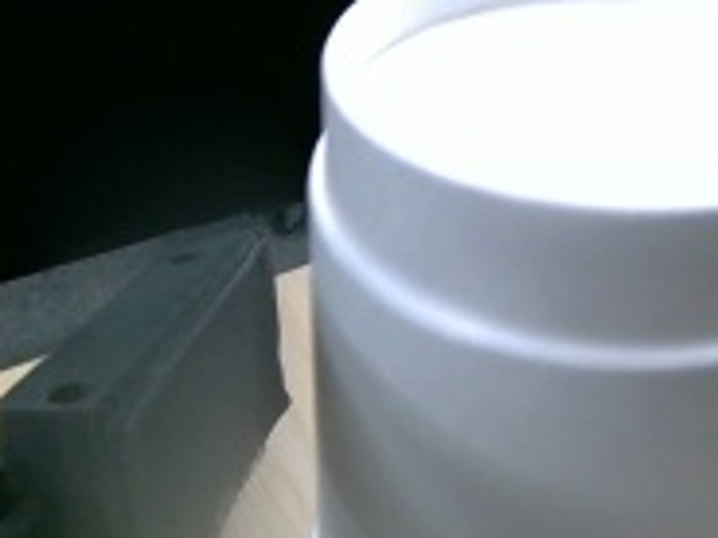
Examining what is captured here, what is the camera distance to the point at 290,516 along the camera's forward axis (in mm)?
440

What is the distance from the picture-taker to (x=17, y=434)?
0.236 ft

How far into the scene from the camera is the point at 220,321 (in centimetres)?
8.7

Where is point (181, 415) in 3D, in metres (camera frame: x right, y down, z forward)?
(-0.015, 0.013, 0.080)

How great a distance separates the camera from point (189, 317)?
83 millimetres

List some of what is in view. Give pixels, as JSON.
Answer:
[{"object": "uppermost cup", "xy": [610, 337]}]

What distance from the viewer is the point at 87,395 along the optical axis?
73 mm

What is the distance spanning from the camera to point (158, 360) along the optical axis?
0.255 ft

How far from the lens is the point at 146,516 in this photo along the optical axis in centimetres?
7.5

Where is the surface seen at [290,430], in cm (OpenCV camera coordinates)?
(-3.4, 8.7, 48.4)

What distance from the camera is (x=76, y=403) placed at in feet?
0.232
